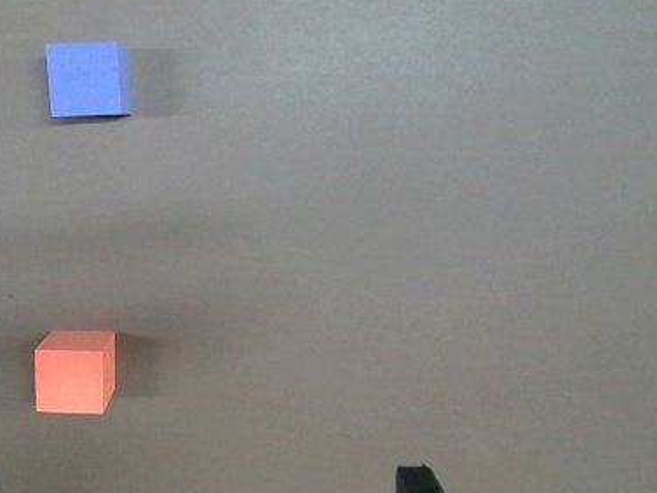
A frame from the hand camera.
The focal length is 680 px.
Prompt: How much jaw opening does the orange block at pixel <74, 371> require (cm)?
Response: 7.4 cm

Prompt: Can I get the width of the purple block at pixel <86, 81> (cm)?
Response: 6.7 cm

